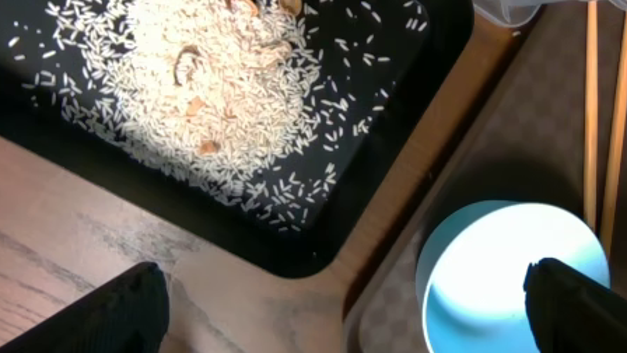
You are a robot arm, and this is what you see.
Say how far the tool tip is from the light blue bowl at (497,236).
22.9cm

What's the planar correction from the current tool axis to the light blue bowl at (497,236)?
10.1cm to the right and 12.4cm down

